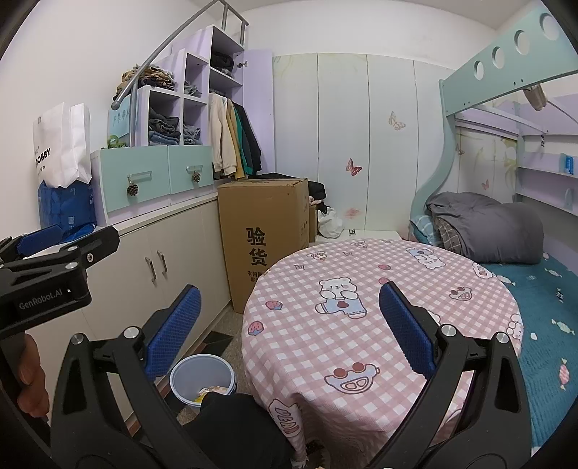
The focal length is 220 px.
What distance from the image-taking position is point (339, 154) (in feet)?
5.386

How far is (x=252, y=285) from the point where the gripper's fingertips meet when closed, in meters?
1.213

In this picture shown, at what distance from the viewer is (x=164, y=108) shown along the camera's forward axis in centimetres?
96.7

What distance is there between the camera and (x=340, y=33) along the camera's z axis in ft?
4.386

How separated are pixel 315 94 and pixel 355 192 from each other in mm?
842

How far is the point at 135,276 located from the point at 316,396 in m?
0.765

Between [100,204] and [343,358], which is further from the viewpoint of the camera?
[100,204]

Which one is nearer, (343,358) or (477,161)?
(343,358)

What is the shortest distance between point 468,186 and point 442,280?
5.218 feet

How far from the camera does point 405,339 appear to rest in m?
0.077

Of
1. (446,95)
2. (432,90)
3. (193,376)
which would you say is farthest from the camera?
(432,90)

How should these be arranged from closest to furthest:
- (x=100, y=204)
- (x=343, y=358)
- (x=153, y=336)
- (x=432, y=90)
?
(x=153, y=336)
(x=343, y=358)
(x=100, y=204)
(x=432, y=90)

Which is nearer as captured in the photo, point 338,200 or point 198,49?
point 198,49

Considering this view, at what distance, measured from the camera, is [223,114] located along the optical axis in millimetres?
1250

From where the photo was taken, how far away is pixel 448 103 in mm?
1194

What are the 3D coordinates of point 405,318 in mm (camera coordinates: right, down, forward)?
(50, 42, 80)

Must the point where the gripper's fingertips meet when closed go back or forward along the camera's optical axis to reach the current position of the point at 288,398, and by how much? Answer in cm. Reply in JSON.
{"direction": "forward", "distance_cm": 6.7}

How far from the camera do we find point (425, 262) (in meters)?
0.483

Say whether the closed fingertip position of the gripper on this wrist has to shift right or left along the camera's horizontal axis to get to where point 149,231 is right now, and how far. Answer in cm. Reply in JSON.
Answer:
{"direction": "left", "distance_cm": 54.6}

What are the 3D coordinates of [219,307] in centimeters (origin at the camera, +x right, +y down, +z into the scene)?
(-43.7, 53.0, 124.8)

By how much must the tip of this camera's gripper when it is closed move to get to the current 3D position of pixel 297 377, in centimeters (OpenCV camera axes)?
(0.8, 14.9, 8.8)

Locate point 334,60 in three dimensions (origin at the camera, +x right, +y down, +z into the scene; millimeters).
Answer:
(357, -1299, 1429)

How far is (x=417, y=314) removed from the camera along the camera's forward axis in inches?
3.07

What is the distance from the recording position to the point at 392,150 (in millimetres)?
1531

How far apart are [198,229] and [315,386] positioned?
99.8 centimetres

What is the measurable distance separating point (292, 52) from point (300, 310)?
193.6 cm

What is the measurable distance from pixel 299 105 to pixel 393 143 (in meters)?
0.793
